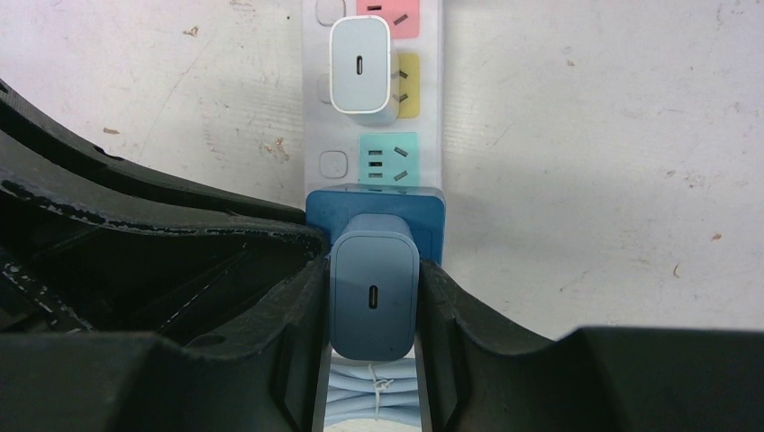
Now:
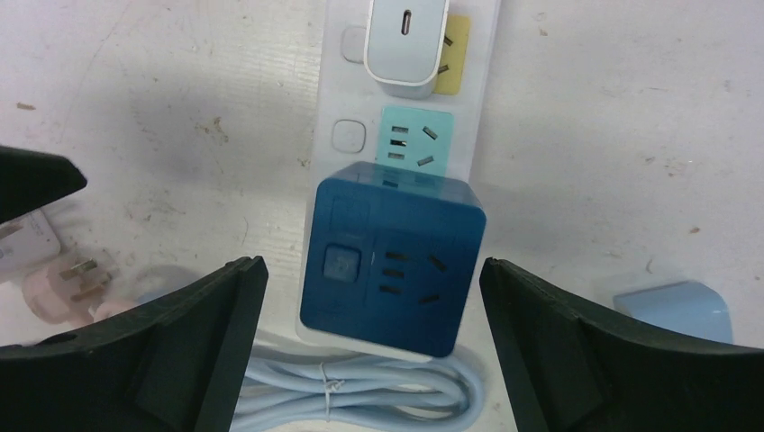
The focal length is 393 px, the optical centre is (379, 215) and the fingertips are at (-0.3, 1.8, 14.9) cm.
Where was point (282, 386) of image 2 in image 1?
[335, 385]
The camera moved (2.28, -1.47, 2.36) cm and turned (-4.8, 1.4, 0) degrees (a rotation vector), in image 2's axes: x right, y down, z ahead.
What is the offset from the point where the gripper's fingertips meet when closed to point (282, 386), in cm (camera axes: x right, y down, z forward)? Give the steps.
Same point in image 1: (335, 385)
Lens distortion: small
Corrected for the turn = (335, 385) rotated by (4.8, -1.4, 0) degrees = (327, 348)
Disparity in x = 327 - 282 = 45 px
Pixels from centre = 327 - 379 = -52 px
Depth = (focal length * move right - pixels from centre * move ahead) / disparity = (393 * 2.28 - (-52) * 2.36) / 45 = (896.04 - (-122.72)) / 45 = 1018.76 / 45 = 22.6 cm
Right of the camera = (x - centre x) * depth / focal length = (282 - 379) * 22.6 / 393 = -5.6 cm
Down from the camera = (y - centre y) * depth / focal length = (386 - 215) * 22.6 / 393 = 9.8 cm
Offset = (right, down, depth) - fingertips = (-5.6, 9.8, 22.6) - (-0.3, 1.8, 14.9) = (-5.3, 8.0, 7.7) cm
Would the fingertips close on that exact spot? no
